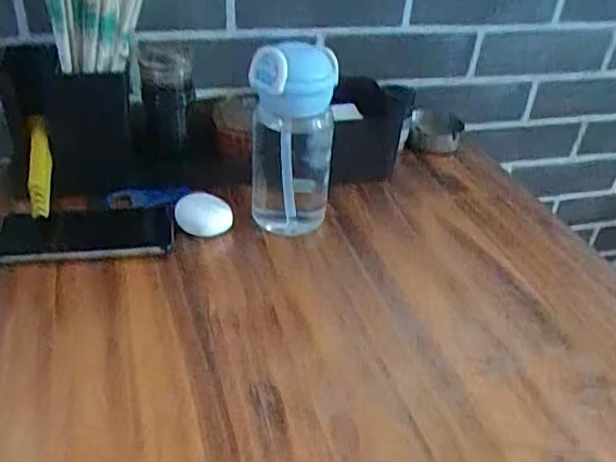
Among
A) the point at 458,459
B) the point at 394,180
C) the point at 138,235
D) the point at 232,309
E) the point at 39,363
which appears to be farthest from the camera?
the point at 394,180

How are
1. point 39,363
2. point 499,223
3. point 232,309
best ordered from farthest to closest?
point 499,223, point 232,309, point 39,363

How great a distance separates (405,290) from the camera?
584mm

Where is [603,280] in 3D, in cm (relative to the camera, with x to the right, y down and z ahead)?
(29.1, 4.9, 61.1)

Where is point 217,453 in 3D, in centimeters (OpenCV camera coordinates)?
(-6.2, 15.2, 42.5)

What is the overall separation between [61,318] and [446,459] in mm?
327

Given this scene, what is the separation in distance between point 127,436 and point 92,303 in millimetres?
145

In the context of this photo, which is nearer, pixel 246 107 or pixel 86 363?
pixel 86 363

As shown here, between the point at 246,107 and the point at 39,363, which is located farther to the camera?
the point at 246,107

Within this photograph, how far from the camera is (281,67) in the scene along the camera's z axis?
52.9 cm

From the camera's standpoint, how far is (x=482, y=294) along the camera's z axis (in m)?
0.590

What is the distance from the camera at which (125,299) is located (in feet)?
1.786

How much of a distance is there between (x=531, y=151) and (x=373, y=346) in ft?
2.034

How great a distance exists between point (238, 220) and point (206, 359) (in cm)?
19.6

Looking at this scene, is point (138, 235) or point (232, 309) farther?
point (138, 235)

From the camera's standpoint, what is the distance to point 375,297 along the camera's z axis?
570 millimetres

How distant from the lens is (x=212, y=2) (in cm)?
69.2

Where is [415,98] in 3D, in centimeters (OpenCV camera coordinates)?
(15.0, -18.5, 86.3)

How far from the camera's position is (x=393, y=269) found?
61.5cm

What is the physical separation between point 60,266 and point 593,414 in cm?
46.6

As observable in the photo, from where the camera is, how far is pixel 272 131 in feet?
1.901

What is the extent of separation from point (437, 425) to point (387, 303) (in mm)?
136

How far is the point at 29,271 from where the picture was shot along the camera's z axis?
0.555 m
